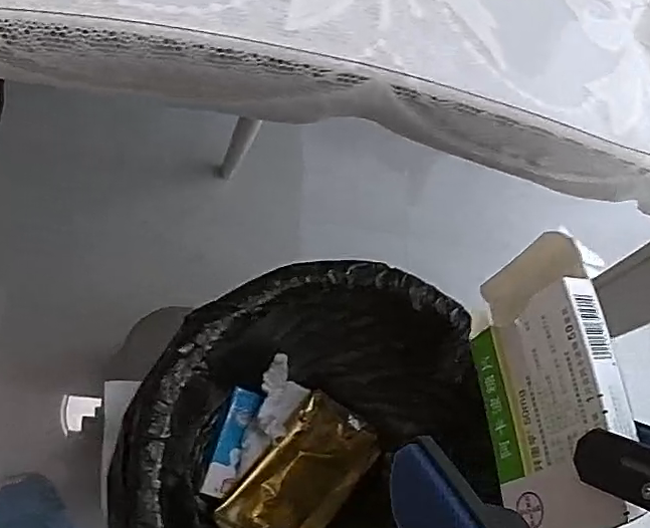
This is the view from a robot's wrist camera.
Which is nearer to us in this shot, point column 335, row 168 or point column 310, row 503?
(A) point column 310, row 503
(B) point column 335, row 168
A
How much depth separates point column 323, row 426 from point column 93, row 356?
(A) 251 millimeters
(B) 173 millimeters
A
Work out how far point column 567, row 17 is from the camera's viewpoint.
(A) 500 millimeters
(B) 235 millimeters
B
